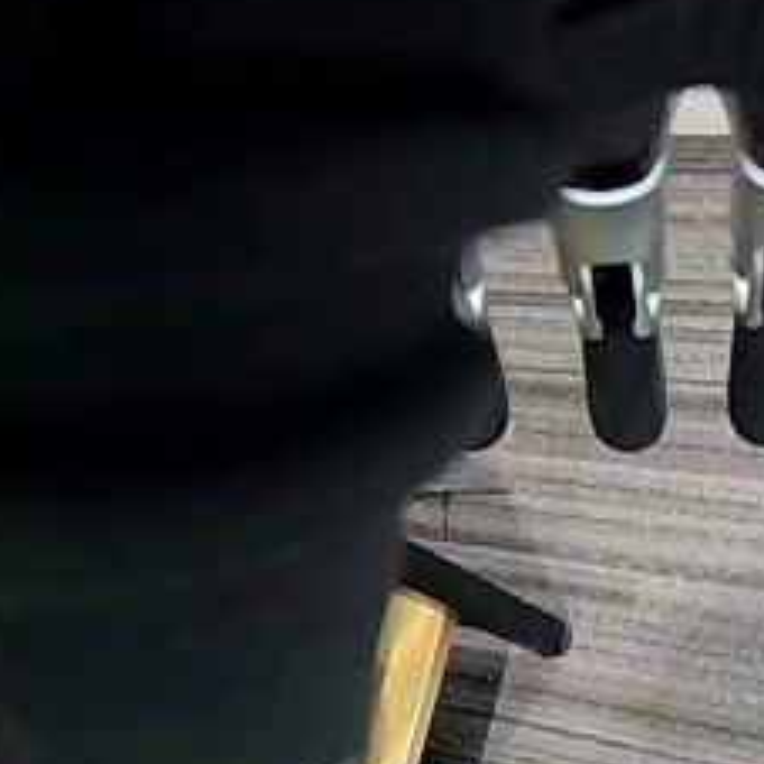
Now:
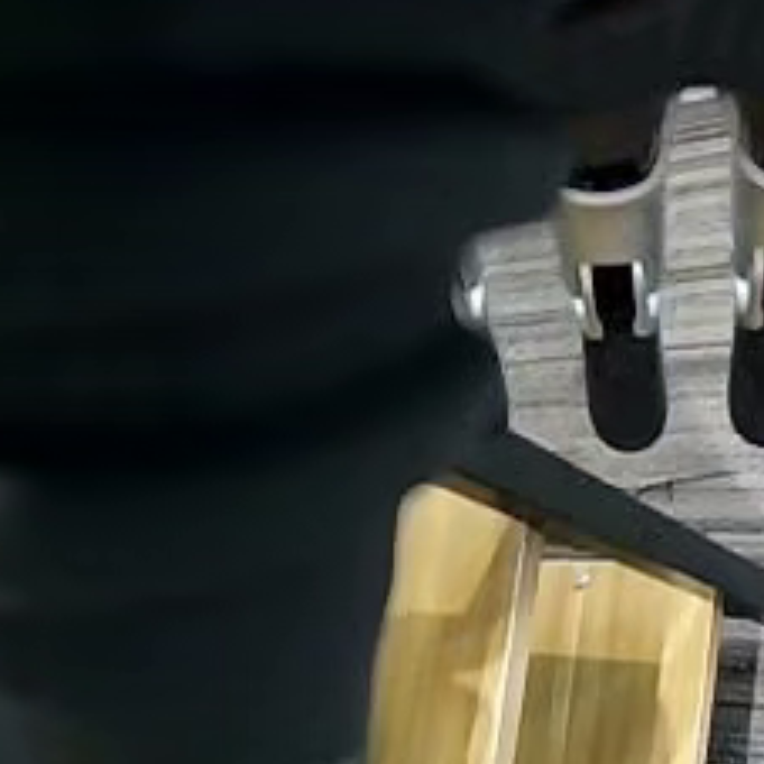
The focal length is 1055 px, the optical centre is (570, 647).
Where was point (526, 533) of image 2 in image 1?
hidden
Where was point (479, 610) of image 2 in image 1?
hidden
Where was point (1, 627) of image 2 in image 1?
on the gripper
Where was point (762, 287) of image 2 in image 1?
on the gripper
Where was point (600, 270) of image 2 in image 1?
on the gripper
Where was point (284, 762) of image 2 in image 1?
on the gripper
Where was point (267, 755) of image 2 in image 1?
on the gripper
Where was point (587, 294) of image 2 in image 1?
on the gripper
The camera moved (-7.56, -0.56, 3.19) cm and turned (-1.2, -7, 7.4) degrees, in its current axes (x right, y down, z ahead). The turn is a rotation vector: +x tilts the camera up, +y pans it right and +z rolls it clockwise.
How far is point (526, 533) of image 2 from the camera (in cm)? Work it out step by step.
Same point in image 1: hidden, so can't triangulate
Depth ≈ 40.7 cm
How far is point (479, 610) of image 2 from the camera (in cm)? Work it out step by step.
Same point in image 1: hidden, so can't triangulate
Depth ≈ 41.3 cm
